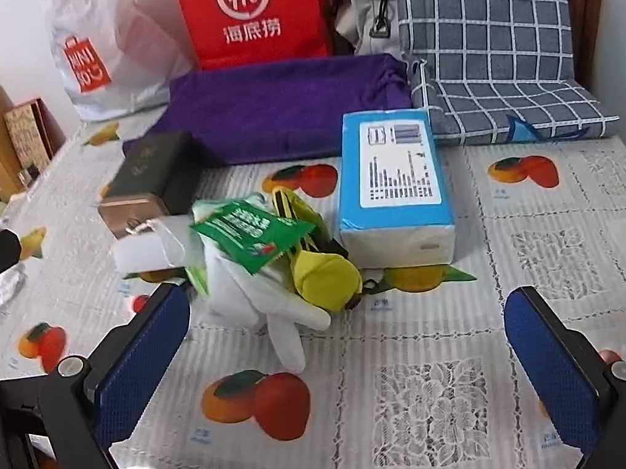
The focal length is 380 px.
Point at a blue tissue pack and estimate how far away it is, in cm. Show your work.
Pixel: (392, 180)
Endpoints: (338, 200), (448, 193)
Span in the image = √((448 − 338)² + (200 − 193)²) = 110 px
Real span ≈ 8.8 cm
Depth = focal length × real span ÷ span in the image = 380 × 8.8 ÷ 110 = 30.4 cm
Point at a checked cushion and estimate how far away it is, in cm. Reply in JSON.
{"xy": [487, 32], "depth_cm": 48.2}
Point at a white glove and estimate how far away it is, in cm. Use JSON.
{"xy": [272, 309], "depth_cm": 24.1}
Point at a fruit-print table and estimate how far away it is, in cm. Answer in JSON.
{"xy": [555, 266], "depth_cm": 29.0}
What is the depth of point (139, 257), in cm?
29.4
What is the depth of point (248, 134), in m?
0.419
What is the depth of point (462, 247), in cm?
32.1
